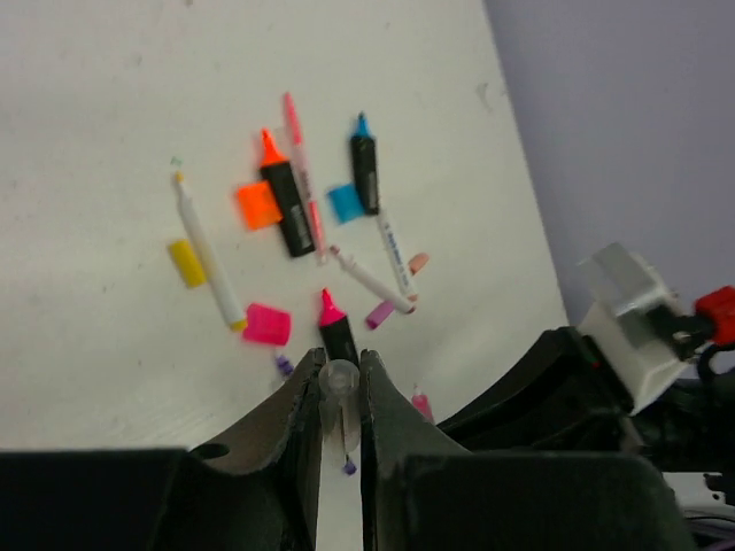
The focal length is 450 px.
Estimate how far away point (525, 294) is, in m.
0.645
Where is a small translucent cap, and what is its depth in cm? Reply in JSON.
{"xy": [339, 374], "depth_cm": 12.0}
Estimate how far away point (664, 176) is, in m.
0.654
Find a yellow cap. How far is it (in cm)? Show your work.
Location: (185, 262)
Edge pixels: (174, 240), (198, 285)
Span in the image = √((198 - 174)² + (285 - 240)²) = 51 px
Actual span ≈ 3.2 cm
Depth = focal length × actual span / span in the image = 450 × 3.2 / 51 = 28.2 cm
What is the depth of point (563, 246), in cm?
77.1
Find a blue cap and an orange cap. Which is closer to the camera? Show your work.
Blue cap: at (346, 203), depth ≈ 39.2 cm
Orange cap: at (258, 206), depth ≈ 32.7 cm
Depths: 32.7 < 39.2
Answer: orange cap
